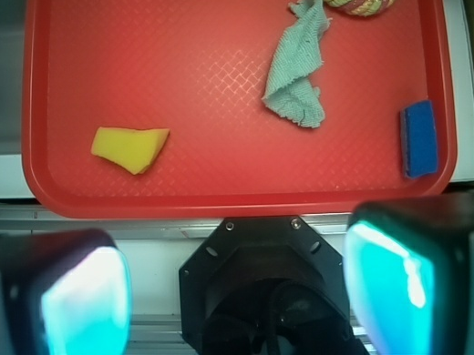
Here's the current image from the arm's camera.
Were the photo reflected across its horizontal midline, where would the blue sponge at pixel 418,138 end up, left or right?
right
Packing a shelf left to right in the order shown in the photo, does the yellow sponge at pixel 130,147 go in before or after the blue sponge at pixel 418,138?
before
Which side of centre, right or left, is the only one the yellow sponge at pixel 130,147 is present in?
left
